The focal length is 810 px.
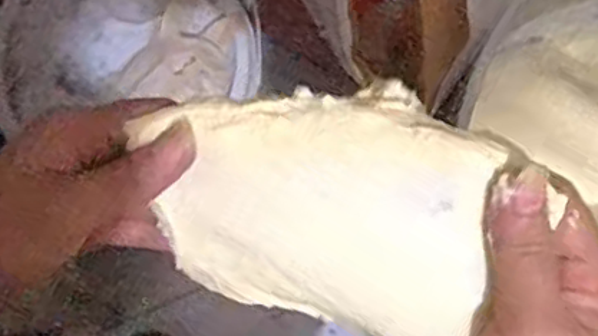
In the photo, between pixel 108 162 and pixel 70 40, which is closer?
pixel 108 162

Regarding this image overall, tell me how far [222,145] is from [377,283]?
81 mm

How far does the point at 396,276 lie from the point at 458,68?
1.179 ft

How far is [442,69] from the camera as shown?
65.1 centimetres

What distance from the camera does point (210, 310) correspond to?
51.42 inches

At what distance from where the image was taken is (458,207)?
0.301m

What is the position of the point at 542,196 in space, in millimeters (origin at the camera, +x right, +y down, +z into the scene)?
(85, 10, 287)

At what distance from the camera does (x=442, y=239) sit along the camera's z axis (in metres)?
0.305

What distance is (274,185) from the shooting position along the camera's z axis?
0.320 meters

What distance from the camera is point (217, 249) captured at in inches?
13.20

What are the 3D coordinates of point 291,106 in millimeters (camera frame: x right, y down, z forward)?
(-3, -23, 312)

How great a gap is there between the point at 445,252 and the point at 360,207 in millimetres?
36

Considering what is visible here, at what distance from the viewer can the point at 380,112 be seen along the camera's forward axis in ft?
0.998

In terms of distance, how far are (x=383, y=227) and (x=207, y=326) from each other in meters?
1.032

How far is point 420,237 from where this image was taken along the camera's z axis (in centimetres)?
30.8

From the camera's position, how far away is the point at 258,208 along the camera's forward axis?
0.325m

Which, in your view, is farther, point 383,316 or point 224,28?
point 224,28

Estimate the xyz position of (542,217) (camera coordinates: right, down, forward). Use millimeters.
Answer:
(86, 17, 291)

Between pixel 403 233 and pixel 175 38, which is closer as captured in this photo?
pixel 403 233

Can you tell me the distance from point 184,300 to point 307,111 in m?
1.037

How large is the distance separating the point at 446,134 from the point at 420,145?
0.033 feet
